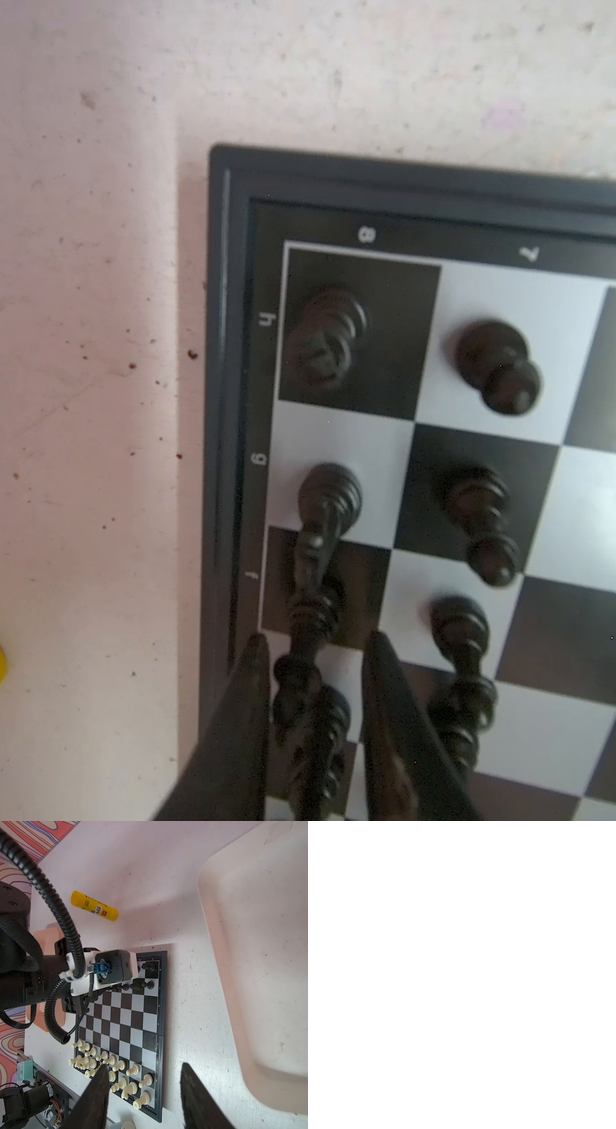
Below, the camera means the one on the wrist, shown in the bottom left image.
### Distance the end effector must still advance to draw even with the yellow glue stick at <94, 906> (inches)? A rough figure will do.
~11 inches

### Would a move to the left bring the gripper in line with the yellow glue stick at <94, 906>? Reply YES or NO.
YES

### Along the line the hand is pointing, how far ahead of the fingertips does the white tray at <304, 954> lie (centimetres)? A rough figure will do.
~11 centimetres

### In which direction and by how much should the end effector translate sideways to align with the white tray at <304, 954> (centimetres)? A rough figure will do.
Right: 18 centimetres

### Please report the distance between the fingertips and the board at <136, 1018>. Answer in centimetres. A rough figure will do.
~21 centimetres

